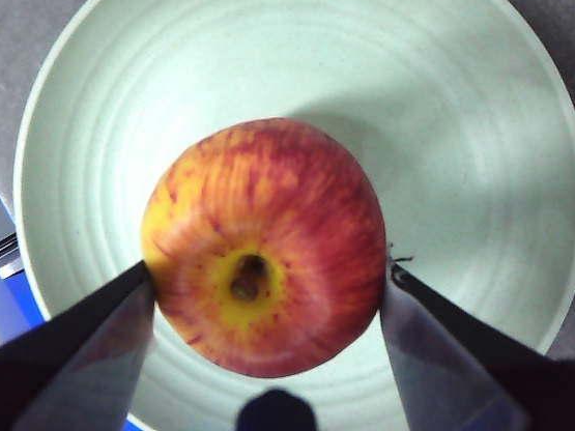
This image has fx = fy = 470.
From the camera's view, relative to the plate at <366, 36>, the apple at <264, 229> is on the left.
Vertical direction of the apple at <264, 229> from the plate at <366, 36> in the frame: down
Judged by distance to the camera, the plate at <366, 36> versus the apple at <264, 229> is farther.
